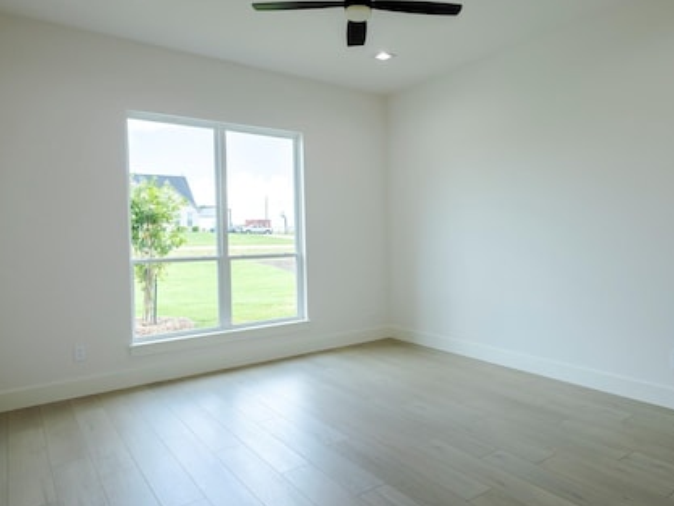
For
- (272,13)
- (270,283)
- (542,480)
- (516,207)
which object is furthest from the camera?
(270,283)

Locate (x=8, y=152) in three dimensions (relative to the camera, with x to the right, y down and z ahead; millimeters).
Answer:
(-2370, -733, 3722)

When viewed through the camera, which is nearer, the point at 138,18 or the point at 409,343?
the point at 138,18

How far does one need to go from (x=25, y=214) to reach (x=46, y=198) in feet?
0.60

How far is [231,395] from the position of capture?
12.8 ft

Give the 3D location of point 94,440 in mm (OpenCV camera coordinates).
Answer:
(-1488, 1161, 3144)

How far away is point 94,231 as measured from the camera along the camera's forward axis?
404 cm

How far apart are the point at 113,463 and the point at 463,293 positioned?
10.8 ft

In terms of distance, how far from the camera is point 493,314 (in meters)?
4.50

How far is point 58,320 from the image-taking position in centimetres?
391

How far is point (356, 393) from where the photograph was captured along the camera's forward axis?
3.84 m

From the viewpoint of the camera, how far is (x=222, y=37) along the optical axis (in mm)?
4069

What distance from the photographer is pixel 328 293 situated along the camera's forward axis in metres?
5.34

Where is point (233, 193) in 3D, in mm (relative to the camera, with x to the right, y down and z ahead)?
(-999, -591, 4854)

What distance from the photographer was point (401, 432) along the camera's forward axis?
3.07 metres

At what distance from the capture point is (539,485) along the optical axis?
235 centimetres

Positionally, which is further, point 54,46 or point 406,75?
point 406,75

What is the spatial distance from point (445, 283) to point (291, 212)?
5.92 feet

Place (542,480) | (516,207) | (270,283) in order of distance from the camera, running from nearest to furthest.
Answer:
1. (542,480)
2. (516,207)
3. (270,283)

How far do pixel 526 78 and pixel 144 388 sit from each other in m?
4.18

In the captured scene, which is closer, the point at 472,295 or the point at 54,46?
the point at 54,46

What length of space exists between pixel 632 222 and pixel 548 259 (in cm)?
75

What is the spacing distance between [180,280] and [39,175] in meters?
1.37
